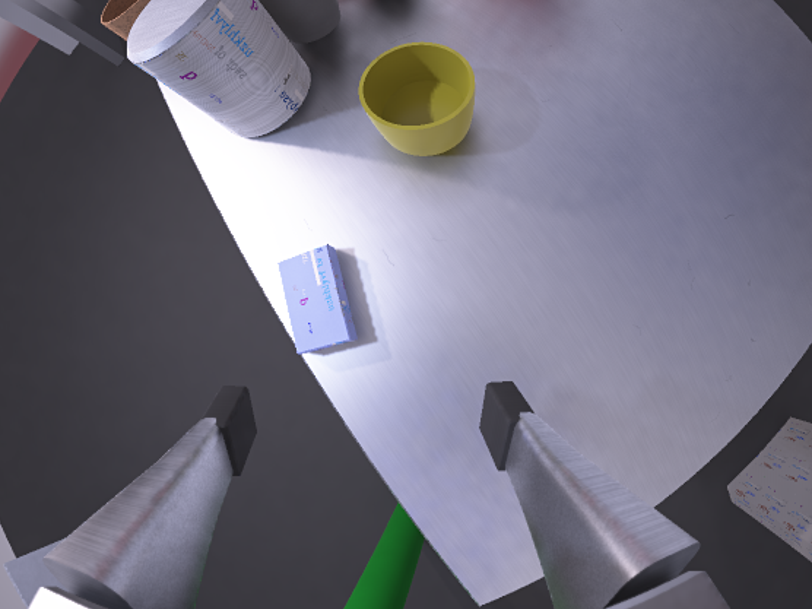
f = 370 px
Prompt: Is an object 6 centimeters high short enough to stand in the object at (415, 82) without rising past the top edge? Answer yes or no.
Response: no

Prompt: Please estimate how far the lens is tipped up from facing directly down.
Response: about 11°

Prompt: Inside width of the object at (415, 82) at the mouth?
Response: about 6 centimeters

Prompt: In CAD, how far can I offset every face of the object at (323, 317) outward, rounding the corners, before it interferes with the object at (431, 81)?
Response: about 7 centimeters

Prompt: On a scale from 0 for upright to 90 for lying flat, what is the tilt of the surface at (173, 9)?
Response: about 90°

